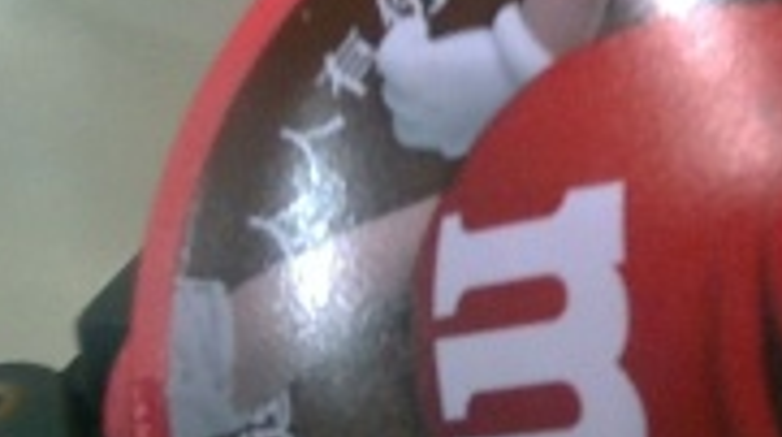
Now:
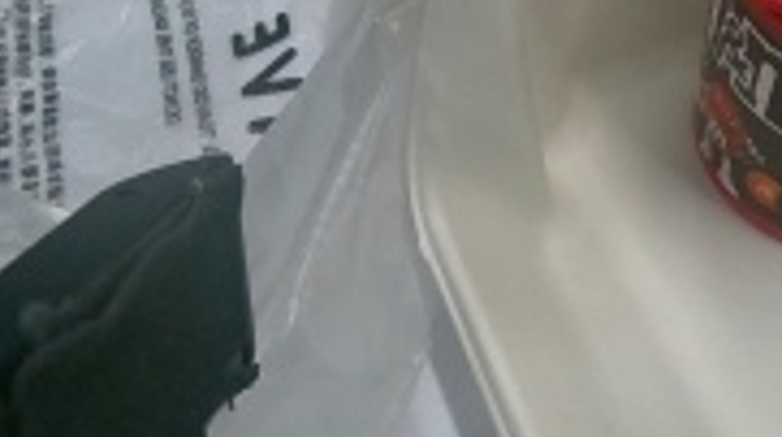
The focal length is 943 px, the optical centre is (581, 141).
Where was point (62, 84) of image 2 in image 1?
out of view
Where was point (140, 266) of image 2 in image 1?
on the gripper
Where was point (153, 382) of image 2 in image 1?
on the gripper
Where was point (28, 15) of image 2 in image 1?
out of view
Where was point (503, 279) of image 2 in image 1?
out of view
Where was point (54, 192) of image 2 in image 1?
out of view
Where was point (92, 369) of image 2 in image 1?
on the gripper
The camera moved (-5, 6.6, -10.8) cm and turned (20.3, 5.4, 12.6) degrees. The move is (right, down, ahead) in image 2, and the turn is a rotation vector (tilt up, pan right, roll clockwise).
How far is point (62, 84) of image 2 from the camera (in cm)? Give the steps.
In image 1: out of view, so can't triangulate
Depth ≈ 21.6 cm
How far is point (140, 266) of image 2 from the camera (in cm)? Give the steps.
In image 1: it moves with the camera, so can't triangulate
Depth ≈ 6.5 cm
